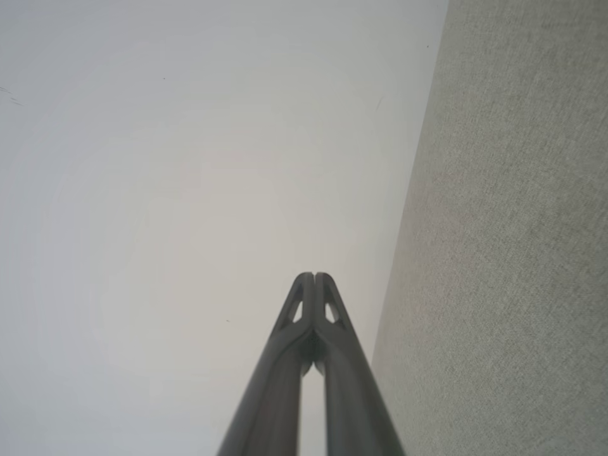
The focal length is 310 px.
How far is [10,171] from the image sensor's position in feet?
1.533

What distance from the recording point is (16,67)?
0.411 metres

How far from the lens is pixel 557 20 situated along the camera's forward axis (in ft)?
0.507

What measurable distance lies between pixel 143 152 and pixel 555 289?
1.655 ft

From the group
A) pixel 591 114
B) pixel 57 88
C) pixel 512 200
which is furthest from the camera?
pixel 57 88

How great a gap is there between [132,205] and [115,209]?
0.029m

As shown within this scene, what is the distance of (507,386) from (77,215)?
1.946 feet

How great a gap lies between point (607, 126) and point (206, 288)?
0.553 metres

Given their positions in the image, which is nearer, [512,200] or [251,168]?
[512,200]

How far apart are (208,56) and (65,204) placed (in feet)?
1.062

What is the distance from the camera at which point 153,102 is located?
446mm

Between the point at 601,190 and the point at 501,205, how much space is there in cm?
7.1

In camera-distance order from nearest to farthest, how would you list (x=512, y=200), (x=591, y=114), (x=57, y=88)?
(x=591, y=114), (x=512, y=200), (x=57, y=88)

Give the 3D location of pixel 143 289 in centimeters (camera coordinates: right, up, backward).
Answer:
(-28.5, -10.9, -55.8)

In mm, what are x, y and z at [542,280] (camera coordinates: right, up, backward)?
(132, -29, -167)

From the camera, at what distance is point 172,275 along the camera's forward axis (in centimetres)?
54.9

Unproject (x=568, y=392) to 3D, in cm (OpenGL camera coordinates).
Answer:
(13.3, -8.3, -14.9)

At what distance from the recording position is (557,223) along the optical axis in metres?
0.157

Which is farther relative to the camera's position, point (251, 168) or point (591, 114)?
point (251, 168)

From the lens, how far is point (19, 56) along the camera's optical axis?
40.6cm

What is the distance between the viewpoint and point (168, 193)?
1.612 ft

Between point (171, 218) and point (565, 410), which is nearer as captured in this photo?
point (565, 410)

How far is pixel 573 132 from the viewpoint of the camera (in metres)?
0.146
